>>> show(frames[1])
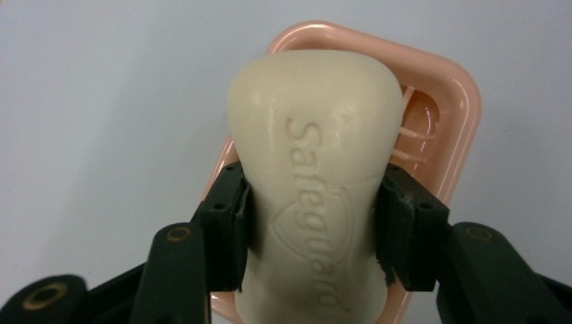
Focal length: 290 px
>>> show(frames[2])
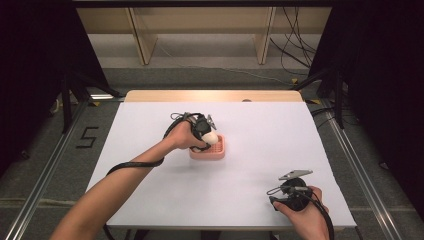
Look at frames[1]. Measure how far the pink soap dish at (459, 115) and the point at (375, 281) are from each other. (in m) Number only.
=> 0.066
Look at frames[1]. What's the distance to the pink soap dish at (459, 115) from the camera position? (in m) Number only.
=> 0.105
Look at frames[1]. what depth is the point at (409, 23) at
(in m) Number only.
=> 0.143
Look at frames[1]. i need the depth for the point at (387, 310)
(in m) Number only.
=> 0.093
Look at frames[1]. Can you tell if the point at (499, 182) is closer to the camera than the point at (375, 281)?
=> no
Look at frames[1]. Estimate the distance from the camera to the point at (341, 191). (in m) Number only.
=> 0.076
